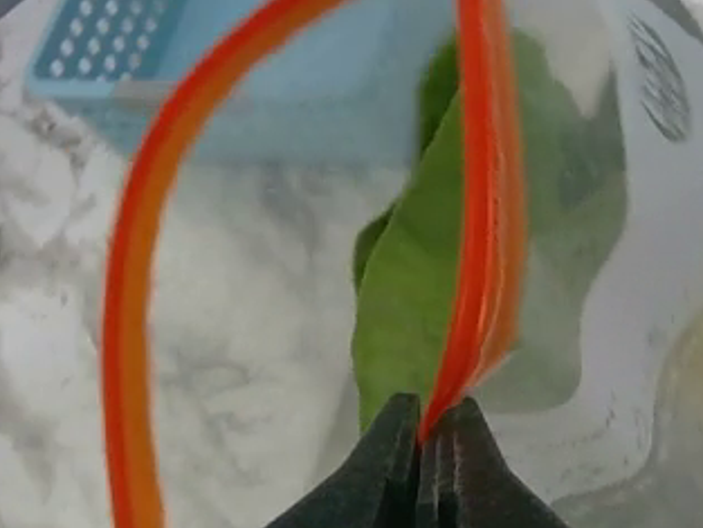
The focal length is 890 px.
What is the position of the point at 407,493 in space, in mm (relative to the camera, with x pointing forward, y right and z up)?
(101, 7, -26)

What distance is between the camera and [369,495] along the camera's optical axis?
9.6 cm

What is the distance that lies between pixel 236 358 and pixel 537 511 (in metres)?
0.40

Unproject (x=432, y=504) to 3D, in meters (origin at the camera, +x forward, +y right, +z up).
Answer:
(0.096, 0.009, -0.026)

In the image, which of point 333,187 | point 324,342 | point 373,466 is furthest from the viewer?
point 333,187

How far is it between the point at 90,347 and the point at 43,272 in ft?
0.23

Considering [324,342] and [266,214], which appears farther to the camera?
[266,214]

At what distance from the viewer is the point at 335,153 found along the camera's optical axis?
49.6cm

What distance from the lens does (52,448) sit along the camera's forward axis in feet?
1.61

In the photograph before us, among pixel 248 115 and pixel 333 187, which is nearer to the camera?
pixel 248 115

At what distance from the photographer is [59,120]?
617 mm

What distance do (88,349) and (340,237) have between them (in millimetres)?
155

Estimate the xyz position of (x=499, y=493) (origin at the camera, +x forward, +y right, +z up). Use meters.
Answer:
(0.096, 0.016, -0.025)

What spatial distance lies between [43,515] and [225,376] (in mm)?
117

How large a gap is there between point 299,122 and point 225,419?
156 millimetres

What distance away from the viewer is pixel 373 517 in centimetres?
9.0

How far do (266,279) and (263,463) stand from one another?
0.10 metres

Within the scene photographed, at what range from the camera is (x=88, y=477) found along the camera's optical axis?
47.4cm

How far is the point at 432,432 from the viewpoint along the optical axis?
12.1 centimetres

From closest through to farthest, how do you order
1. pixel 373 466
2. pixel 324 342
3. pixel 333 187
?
pixel 373 466
pixel 324 342
pixel 333 187

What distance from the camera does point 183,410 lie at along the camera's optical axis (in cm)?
47.3

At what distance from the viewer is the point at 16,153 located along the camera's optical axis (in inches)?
24.28
